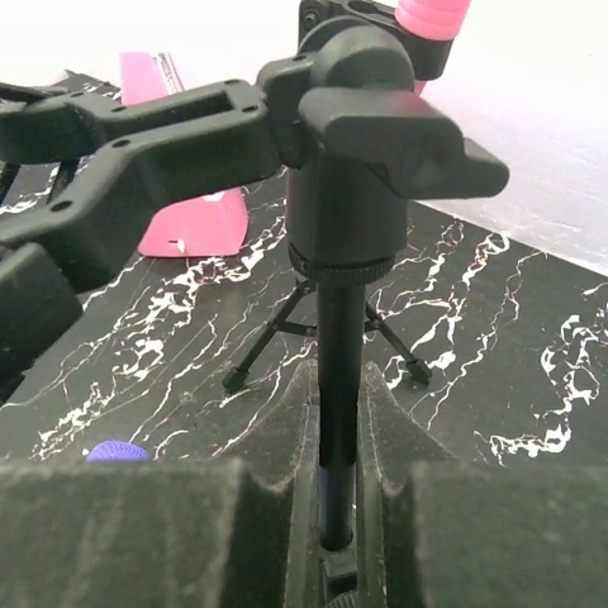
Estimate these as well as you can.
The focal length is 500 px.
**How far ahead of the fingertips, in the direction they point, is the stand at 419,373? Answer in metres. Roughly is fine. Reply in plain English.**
Looks like 0.14 m.

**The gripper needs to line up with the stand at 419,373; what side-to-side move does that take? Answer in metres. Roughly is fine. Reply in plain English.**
0.06 m right.

